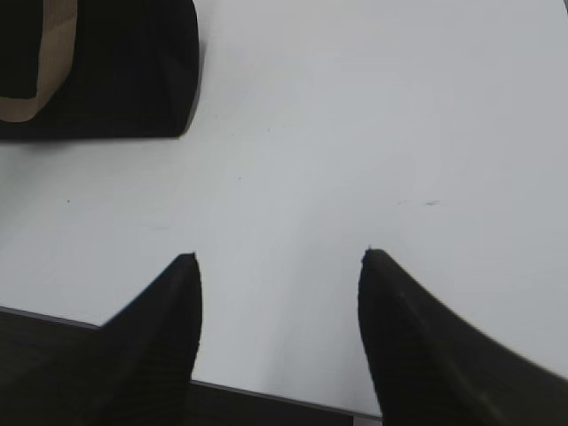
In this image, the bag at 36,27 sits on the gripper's left.
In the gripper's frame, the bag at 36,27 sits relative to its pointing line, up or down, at five centimetres up.
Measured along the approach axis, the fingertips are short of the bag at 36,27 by twenty-eight centimetres.
